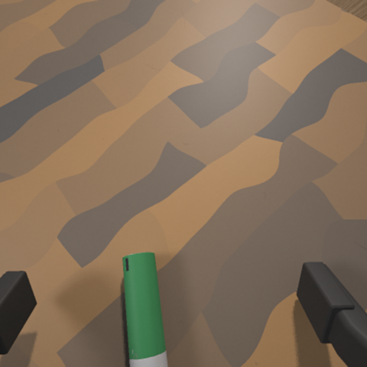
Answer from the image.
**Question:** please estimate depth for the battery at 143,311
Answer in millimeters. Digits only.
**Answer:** 101

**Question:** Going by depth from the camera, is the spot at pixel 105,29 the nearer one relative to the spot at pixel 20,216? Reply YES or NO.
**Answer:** NO

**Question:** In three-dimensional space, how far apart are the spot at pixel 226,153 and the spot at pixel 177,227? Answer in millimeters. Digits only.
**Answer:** 47

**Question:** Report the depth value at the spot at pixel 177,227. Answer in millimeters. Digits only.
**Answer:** 126

